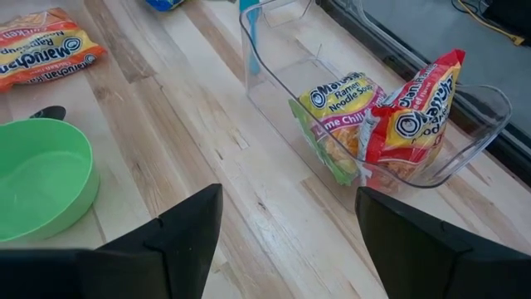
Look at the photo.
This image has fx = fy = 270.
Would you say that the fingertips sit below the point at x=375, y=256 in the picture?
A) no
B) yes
A
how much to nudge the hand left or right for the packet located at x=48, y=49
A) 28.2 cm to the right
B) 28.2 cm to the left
B
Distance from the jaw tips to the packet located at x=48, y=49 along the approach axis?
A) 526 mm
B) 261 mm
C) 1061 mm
B
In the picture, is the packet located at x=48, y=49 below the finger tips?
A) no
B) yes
A
